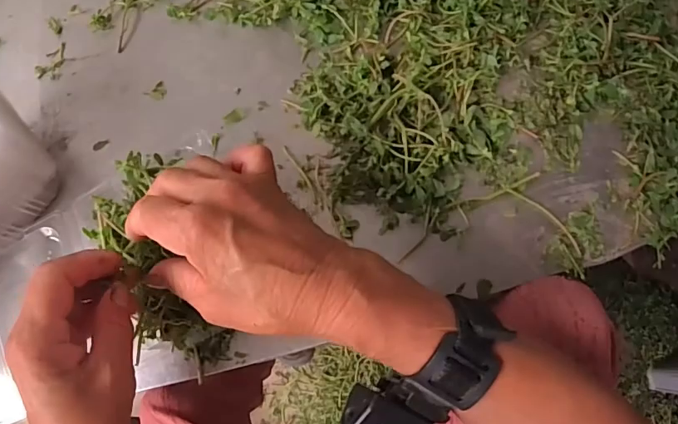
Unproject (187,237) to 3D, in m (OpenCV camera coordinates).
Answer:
(-0.072, 0.012, 0.237)

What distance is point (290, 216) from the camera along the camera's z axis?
262mm

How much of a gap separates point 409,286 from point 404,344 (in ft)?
0.101

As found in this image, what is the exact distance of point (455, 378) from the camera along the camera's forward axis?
24.1 cm

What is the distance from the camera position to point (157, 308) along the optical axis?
304 millimetres

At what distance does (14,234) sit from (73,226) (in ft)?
0.195

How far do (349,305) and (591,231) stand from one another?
0.208 meters

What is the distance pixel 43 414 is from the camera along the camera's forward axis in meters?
0.206

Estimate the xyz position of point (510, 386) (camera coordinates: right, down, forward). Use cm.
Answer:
(9.1, 8.7, 24.5)

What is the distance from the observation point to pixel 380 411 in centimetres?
25.8

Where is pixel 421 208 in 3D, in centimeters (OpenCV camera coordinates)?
(5.7, -0.3, 35.0)

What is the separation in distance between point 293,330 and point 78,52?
37.2 centimetres

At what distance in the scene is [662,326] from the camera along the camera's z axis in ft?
3.297

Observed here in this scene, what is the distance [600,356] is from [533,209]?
0.111 m

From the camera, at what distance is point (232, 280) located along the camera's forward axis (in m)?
0.240

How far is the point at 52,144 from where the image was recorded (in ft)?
1.343

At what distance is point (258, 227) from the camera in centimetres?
24.6
